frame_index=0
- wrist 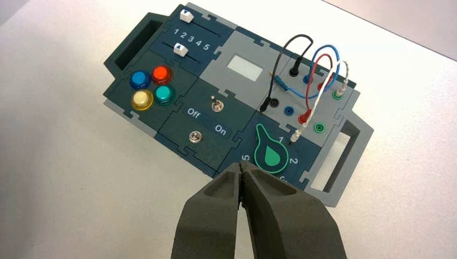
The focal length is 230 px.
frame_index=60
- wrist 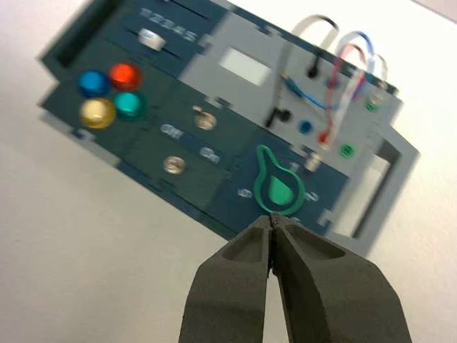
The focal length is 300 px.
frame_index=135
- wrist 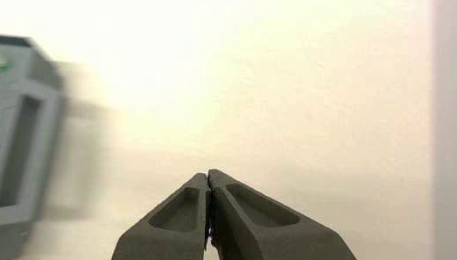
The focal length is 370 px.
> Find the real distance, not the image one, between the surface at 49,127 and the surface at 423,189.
0.374 m
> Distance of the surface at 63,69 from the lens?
0.423 m
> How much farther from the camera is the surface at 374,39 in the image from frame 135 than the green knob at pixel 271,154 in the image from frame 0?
0.162 m
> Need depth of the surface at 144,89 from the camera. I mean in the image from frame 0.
0.342 m
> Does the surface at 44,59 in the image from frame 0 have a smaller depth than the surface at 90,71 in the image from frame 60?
nope
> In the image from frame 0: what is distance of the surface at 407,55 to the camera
0.420 m
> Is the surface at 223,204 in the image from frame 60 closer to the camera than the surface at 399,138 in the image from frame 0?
yep
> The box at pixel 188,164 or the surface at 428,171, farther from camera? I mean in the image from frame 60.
the surface at 428,171
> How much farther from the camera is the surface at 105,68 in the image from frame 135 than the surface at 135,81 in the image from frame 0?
0.085 m
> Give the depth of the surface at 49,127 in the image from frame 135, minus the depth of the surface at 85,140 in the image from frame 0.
-0.104 m
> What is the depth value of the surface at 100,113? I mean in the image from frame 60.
0.314 m
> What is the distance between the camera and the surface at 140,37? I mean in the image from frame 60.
0.340 m
